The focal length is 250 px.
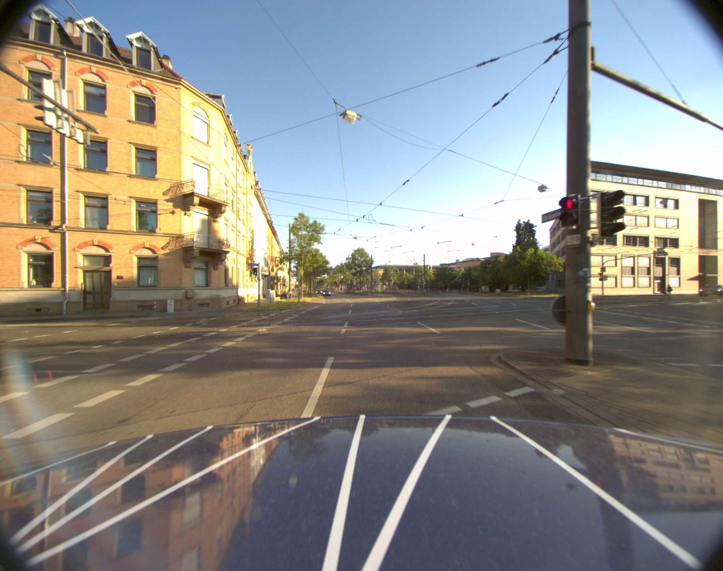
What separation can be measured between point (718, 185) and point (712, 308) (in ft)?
192

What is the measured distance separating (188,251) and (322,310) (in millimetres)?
9604

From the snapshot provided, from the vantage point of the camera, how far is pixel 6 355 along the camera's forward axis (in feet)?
22.5

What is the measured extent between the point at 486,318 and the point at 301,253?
22804 mm

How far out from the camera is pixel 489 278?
53.3m

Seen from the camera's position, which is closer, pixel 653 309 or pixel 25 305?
pixel 25 305

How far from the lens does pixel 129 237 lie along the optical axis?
15.7 m

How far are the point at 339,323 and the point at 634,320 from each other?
50.5 ft

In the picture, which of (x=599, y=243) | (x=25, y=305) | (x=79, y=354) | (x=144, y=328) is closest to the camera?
(x=599, y=243)

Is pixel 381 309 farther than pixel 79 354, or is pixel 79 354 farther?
pixel 381 309

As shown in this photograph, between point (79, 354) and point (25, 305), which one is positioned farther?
point (25, 305)

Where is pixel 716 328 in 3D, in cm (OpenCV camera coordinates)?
(1505, 169, 1081)

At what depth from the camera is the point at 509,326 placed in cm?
1154

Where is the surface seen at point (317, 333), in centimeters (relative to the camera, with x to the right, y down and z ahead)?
(-171, 169, 947)

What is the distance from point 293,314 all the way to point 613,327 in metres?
16.0

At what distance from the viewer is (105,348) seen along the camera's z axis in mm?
7517

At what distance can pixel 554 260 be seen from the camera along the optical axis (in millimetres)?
39150

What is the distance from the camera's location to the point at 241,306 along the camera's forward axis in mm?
22770

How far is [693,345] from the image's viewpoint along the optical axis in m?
7.53

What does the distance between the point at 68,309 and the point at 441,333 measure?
20.5 m

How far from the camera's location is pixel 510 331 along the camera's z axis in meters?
10.2

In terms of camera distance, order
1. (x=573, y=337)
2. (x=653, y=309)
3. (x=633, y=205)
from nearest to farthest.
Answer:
(x=573, y=337) < (x=653, y=309) < (x=633, y=205)

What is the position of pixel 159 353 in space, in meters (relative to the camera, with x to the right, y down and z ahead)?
(-5.48, 1.75, 6.83)
